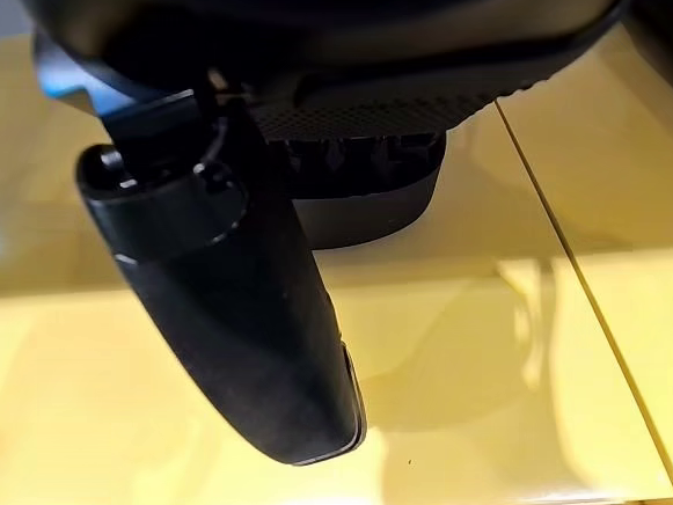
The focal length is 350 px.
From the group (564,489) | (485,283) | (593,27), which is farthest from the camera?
(485,283)

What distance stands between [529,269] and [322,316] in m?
0.134

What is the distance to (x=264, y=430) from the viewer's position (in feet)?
0.237

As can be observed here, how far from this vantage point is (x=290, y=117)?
0.212ft

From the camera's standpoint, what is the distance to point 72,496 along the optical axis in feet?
0.413

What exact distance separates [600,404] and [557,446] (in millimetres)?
25

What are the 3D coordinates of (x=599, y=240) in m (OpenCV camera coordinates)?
(0.128, -0.006, 0.172)

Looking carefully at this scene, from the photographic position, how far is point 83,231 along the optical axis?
20.5 cm

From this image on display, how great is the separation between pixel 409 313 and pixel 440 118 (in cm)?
10.3

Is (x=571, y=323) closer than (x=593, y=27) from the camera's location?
No

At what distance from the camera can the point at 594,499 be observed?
11.6 cm

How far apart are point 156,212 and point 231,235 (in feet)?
0.034

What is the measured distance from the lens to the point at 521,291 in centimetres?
15.8

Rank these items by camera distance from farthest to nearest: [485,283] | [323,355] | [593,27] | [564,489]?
[485,283] > [564,489] > [323,355] > [593,27]

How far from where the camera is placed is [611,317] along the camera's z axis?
0.490 feet

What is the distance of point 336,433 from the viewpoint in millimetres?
78

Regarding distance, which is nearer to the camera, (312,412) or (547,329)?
(312,412)

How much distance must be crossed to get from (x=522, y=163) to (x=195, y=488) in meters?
0.227

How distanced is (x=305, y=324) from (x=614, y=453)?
134mm

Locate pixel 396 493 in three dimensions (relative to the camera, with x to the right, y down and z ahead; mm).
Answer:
(21, 84, 118)

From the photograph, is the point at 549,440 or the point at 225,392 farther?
the point at 549,440

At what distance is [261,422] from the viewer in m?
0.071

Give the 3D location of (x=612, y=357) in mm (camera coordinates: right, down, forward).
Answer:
(111, 42, 140)
